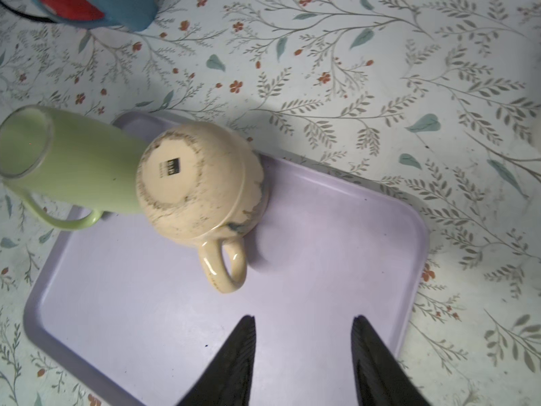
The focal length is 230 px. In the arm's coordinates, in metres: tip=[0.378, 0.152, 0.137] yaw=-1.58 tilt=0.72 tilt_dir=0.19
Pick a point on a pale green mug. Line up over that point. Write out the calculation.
Pale green mug: pixel (79, 161)
Spot straight below the gripper: (324, 287)
Offset right in the image ≈ -0.191 m
Offset up in the image ≈ 0.098 m
Image right, in the arm's axes = (cos(yaw), sin(yaw)) = (cos(-1.58), sin(-1.58)) = (-0.009, -1.000)
Image up, in the arm's axes = (-sin(yaw), cos(yaw)) = (1.000, -0.009)
Move = offset right * image right + offset up * image up = -0.191 * (-0.009, -1.000) + 0.098 * (1.000, -0.009) = (0.100, 0.190) m
New position = tip + move = (0.378, 0.152) + (0.100, 0.190) = (0.478, 0.342) m
Length of the move = sqrt(0.100^2 + 0.190^2) = 0.215 m
Lined up before moving (within 0.02 m)? 0.215 >= 0.02, so no
